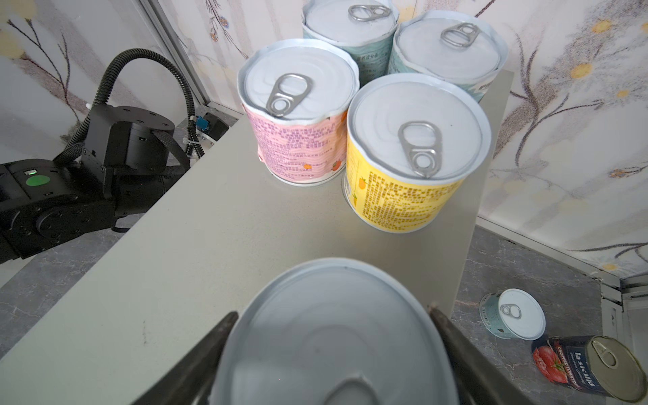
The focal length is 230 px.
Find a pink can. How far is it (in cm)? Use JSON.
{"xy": [298, 79], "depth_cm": 14.1}
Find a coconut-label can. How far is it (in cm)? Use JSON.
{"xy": [449, 45], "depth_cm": 15.8}
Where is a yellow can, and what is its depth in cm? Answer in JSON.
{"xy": [419, 128], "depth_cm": 12.3}
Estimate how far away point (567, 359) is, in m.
0.36
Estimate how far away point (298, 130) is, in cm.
12.8
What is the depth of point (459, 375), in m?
0.07
